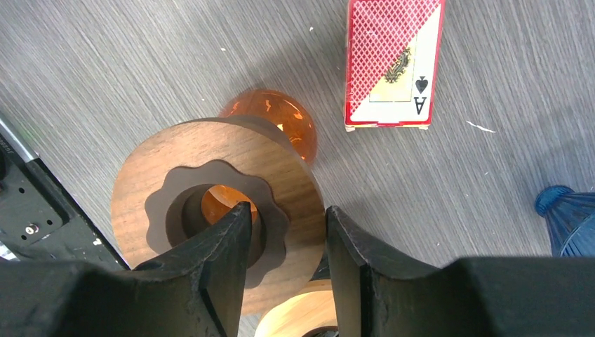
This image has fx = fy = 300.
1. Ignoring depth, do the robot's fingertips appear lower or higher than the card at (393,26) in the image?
lower
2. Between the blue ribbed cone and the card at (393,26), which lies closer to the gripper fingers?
the card
